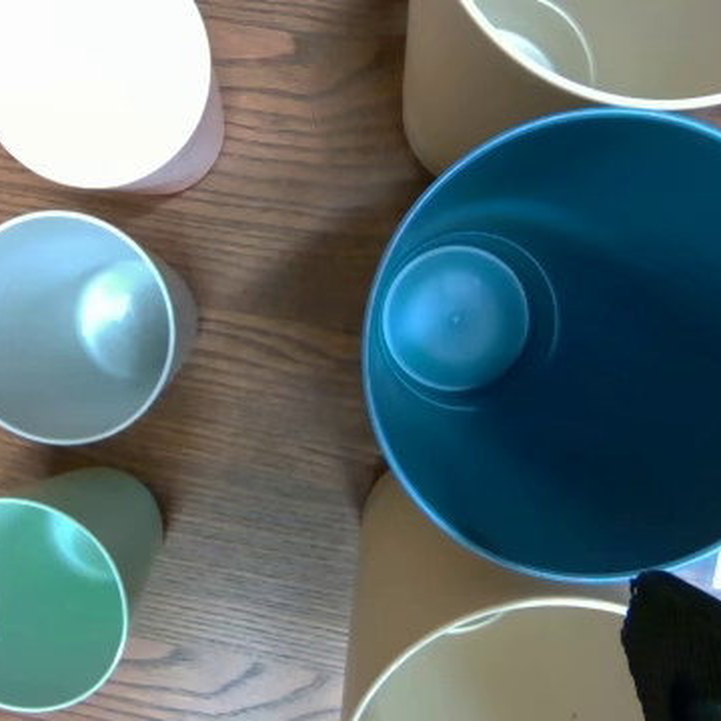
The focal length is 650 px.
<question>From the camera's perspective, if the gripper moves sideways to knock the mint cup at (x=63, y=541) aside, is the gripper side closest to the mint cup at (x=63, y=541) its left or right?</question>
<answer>left</answer>
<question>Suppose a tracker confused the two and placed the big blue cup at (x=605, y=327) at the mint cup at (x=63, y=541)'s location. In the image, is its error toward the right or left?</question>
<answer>left</answer>
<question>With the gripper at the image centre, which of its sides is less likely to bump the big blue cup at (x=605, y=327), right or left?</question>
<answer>left</answer>
